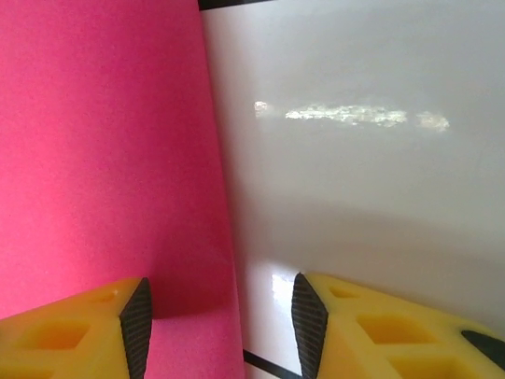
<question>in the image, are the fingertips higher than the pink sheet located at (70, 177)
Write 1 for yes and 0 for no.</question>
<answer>0</answer>
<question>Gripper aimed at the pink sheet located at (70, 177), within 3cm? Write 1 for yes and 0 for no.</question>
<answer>0</answer>
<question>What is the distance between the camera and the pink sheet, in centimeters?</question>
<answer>9.6cm</answer>
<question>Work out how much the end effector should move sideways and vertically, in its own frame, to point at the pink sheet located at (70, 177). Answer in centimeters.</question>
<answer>left 4.0cm, up 2.5cm</answer>
